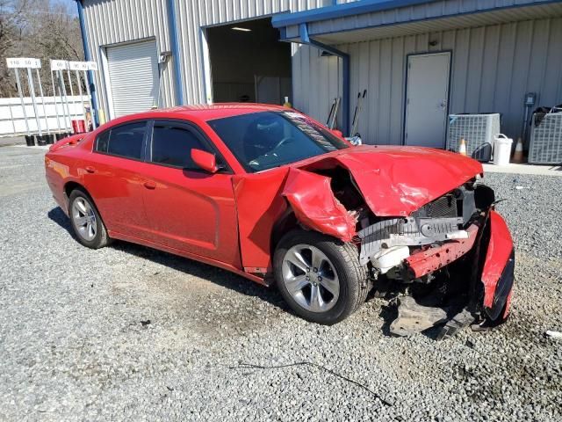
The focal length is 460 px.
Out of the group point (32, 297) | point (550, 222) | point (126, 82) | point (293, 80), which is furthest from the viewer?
point (126, 82)

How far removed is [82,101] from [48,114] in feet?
8.03

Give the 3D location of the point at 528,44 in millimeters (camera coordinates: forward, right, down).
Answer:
(9617, 5222, -3515)

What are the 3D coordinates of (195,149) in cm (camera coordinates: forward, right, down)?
(366, -69, -49)

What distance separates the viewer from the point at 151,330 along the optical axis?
339 centimetres

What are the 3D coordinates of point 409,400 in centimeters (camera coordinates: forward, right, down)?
(251, 71, 104)

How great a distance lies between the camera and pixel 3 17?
36469mm

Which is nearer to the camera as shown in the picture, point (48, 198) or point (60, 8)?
point (48, 198)

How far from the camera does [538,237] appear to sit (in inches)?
194

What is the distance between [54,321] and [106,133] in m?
2.21

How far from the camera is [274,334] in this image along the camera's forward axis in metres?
3.24

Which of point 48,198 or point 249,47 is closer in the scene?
point 48,198

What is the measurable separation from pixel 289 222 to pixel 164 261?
2.00 m

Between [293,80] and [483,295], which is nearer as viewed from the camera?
[483,295]

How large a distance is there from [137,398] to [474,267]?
7.82ft

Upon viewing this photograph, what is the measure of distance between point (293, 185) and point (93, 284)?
2383 millimetres

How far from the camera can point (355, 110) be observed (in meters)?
12.5

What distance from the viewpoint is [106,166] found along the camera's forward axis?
471 centimetres

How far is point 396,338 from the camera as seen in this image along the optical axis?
311 cm

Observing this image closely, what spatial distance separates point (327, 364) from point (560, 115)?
8.04m

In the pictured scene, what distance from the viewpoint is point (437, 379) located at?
105 inches

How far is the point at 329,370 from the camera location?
2.81 m

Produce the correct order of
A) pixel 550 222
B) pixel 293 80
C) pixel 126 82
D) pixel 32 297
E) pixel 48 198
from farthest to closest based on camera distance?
pixel 126 82
pixel 293 80
pixel 48 198
pixel 550 222
pixel 32 297
